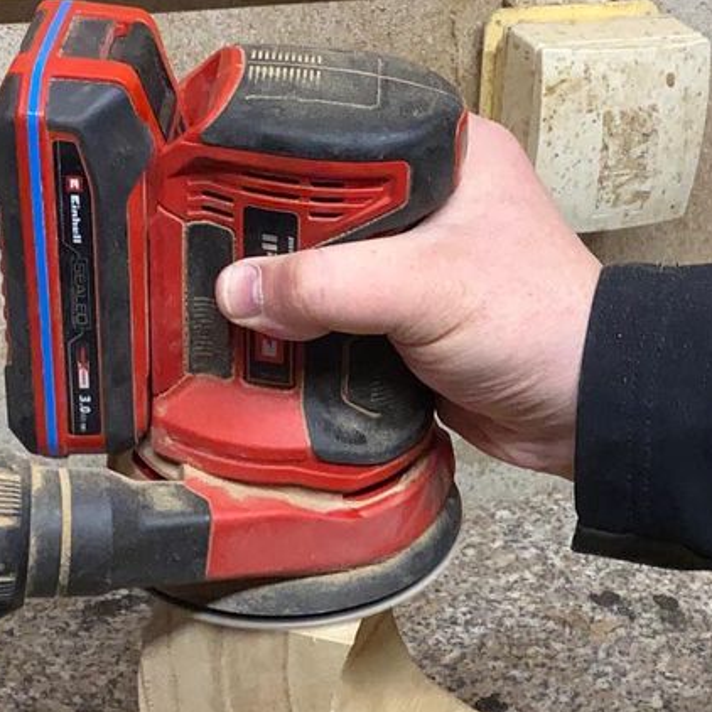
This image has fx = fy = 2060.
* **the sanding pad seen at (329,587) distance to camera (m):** 0.83
